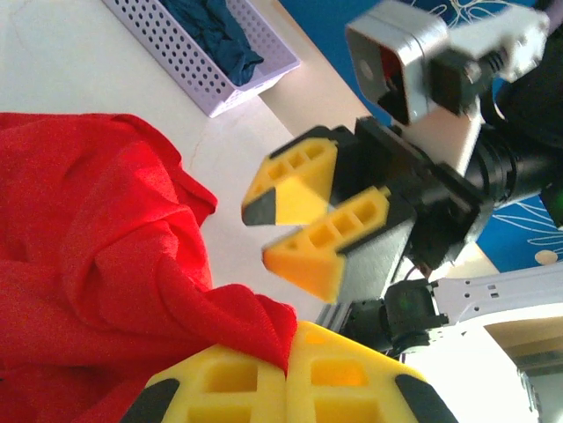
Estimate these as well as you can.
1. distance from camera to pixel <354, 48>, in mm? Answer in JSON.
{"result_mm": 159}
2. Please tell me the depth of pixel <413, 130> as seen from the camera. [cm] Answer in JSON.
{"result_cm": 18.9}
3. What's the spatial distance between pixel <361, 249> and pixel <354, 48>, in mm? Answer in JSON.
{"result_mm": 92}
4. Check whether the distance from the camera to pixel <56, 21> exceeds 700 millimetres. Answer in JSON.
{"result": false}
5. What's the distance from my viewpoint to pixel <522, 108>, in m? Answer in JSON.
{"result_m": 0.185}
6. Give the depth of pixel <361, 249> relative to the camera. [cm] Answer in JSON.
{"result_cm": 14.6}
